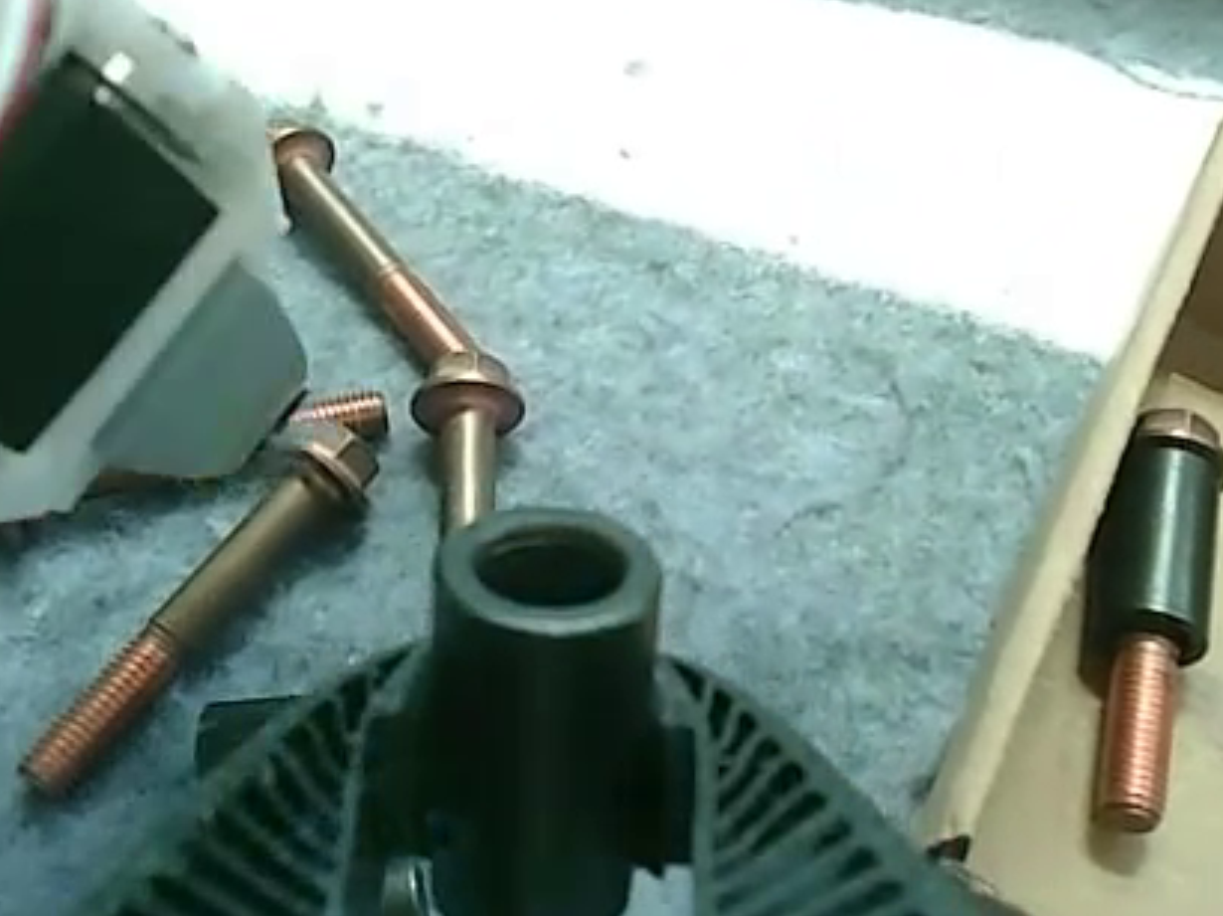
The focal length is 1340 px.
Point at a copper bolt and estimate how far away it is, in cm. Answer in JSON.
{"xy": [332, 469], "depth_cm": 23.0}
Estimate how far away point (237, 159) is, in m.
0.130
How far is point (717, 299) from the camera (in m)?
0.276
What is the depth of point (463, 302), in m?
0.274
